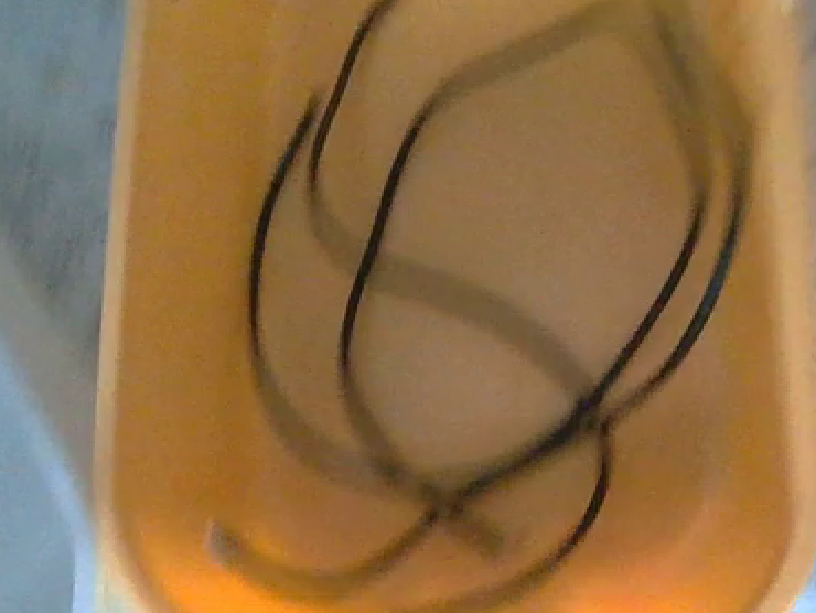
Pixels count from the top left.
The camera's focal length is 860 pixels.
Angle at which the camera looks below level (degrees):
69 deg
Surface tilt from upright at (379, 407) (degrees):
89 deg
